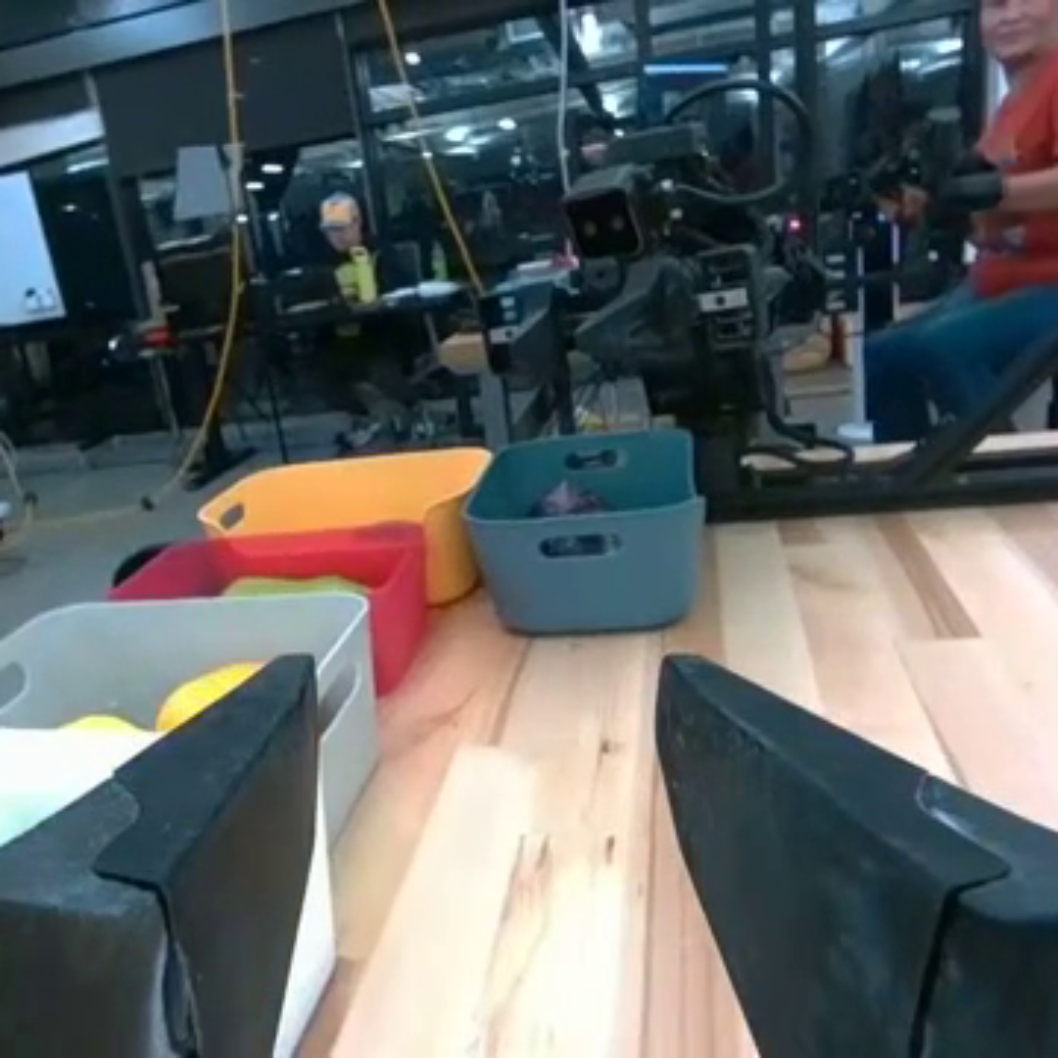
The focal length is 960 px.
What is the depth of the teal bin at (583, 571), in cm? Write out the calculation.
True span ≈ 13.0 cm
Edges: (473, 542), (699, 526)
Span in the image = √((699 - 473)² + (542 - 526)²) = 227 px
Distance from the camera = focal length · true span / span in the image = 960 · 13.0 / 227 = 55.0 cm
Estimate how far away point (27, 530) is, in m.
4.609
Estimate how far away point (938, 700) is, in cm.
44.9
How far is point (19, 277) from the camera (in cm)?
400.2
